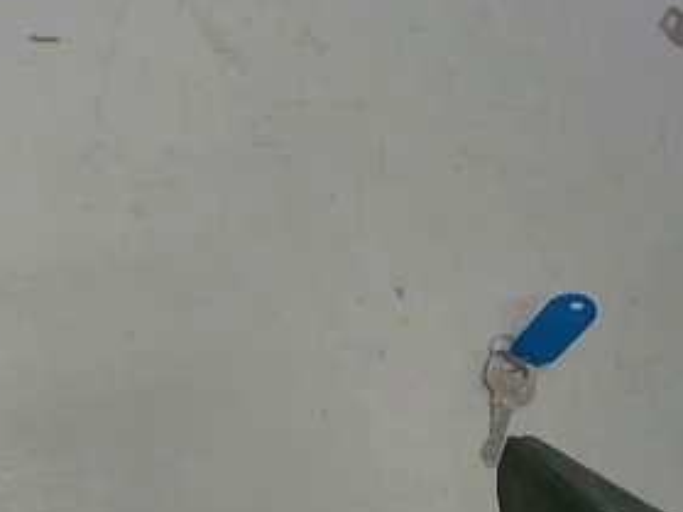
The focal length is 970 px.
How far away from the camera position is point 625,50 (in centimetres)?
55.2

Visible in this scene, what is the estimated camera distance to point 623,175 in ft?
1.69

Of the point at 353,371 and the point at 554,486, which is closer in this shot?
the point at 554,486

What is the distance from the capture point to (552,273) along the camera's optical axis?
469 mm

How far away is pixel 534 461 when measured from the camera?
130 mm

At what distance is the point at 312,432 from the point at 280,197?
103 mm

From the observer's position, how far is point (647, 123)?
0.54 metres

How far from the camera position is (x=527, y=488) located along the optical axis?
133mm

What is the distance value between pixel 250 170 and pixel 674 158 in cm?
24.7

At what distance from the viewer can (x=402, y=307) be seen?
42.5 cm

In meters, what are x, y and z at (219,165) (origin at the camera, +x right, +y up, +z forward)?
(-0.053, 0.038, 0.413)

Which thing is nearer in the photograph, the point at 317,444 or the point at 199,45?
the point at 317,444

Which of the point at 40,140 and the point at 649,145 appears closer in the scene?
the point at 40,140

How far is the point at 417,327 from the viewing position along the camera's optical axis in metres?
0.42

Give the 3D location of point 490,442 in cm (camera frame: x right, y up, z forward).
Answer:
(6.4, -8.1, 41.6)

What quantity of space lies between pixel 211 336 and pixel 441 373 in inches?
4.11

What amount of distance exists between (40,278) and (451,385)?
179mm

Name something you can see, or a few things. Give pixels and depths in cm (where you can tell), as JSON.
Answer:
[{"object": "keyring", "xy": [500, 356]}, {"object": "bare silver key", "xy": [498, 417], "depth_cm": 42.4}, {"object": "blue-capped key", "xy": [556, 327], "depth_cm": 41.6}]
